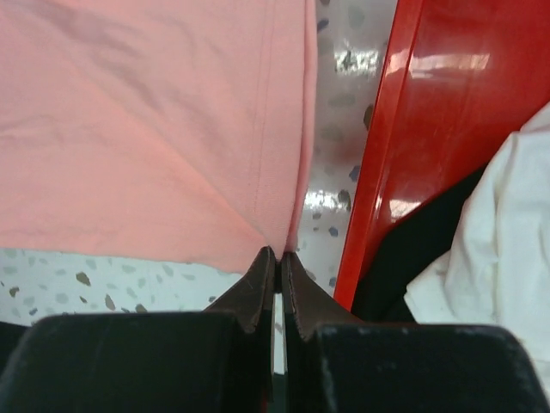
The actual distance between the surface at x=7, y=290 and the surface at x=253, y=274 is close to 0.458 meters.
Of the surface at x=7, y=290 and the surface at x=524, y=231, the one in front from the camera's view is the surface at x=524, y=231.
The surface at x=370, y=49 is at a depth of 0.255 meters.
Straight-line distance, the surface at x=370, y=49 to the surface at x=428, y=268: 0.176 meters.
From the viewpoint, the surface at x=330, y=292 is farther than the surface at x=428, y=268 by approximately 0.052 meters.
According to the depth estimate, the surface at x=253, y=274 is 0.105 meters from the camera.
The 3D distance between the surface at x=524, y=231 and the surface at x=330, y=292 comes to 0.165 meters.
